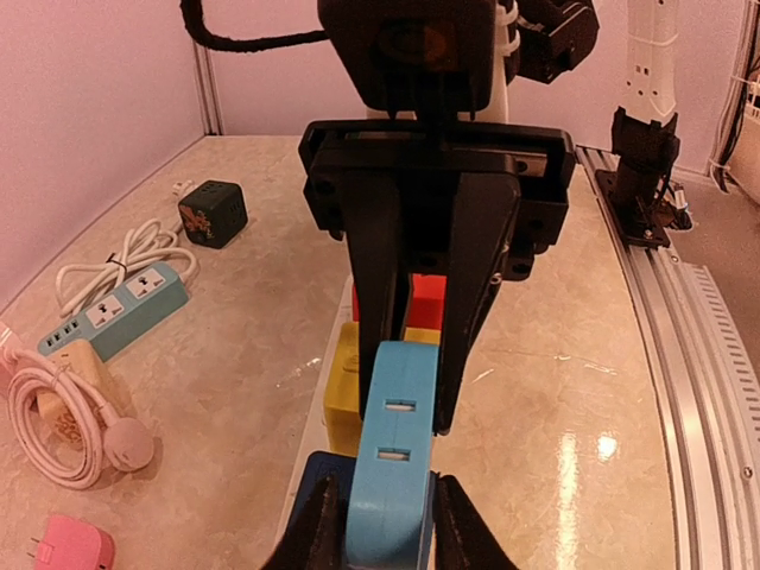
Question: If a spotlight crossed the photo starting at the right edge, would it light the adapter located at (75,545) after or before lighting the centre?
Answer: After

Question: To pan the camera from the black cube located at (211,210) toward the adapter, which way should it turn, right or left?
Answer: Left

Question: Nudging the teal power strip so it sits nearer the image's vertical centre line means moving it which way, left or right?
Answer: Right

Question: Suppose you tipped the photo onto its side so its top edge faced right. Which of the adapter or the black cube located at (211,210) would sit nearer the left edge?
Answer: The adapter

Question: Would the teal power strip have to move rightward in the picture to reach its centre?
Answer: Yes

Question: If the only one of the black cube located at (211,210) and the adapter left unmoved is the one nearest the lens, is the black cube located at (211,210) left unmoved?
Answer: No

